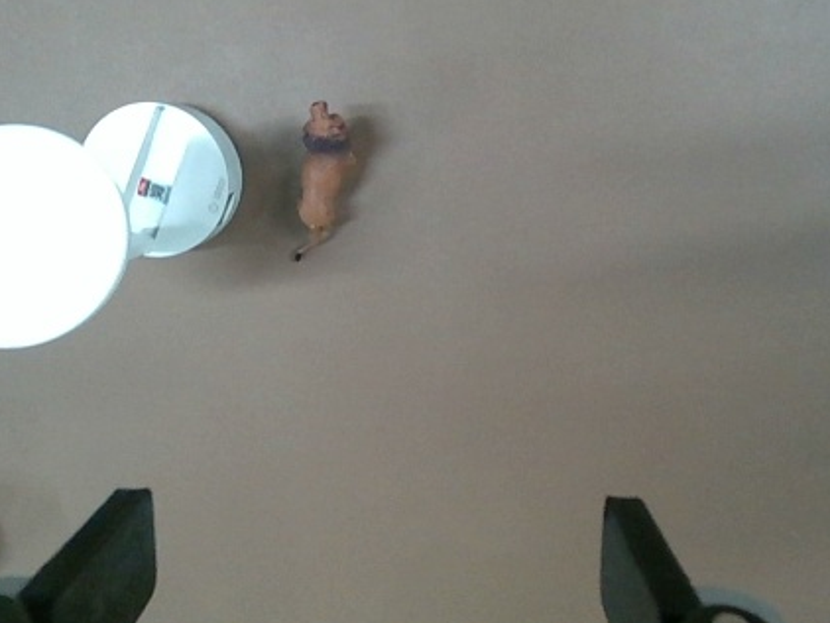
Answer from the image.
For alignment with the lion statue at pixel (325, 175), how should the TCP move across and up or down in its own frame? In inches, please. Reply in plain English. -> The sideways and vertical offset from the gripper's axis to the lion statue at pixel (325, 175) is 2.5 in to the left and 3.3 in up.
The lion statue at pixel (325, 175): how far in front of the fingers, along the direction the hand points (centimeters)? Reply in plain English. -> Ignoring sideways offset, the lion statue at pixel (325, 175) is ahead of the fingertips along the approach axis by 38.8 cm.
